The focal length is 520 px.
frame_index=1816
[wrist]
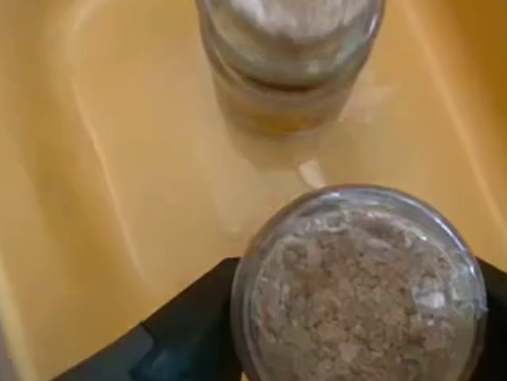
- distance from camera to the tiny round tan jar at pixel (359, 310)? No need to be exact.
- Approximately 7 cm.
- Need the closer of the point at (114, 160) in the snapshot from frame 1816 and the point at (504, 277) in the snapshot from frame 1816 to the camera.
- It's the point at (504, 277) in the snapshot from frame 1816.
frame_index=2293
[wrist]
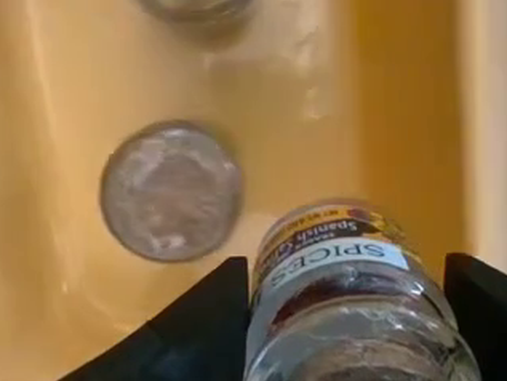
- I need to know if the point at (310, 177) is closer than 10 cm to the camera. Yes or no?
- no
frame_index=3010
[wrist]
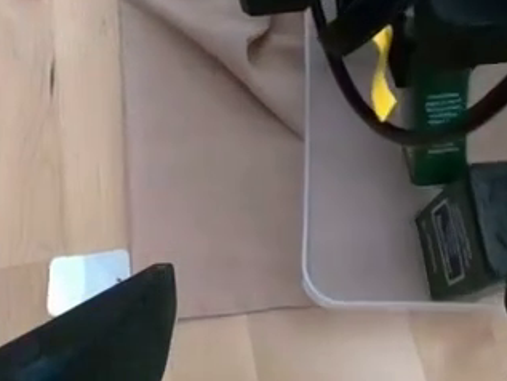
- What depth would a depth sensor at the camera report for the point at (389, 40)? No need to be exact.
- Approximately 24 cm.
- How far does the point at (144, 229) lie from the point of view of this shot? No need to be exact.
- Looks like 31 cm.
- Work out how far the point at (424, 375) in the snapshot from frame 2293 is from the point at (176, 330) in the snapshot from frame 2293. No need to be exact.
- About 3 cm, straight-line.
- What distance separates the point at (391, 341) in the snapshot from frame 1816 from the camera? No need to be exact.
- Around 7 cm.
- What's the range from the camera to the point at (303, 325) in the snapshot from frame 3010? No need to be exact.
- Approximately 29 cm.
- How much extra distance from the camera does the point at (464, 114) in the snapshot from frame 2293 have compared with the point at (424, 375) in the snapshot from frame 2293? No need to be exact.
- Roughly 8 cm farther from the camera.
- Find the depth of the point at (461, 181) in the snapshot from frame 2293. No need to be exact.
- About 14 cm from the camera.
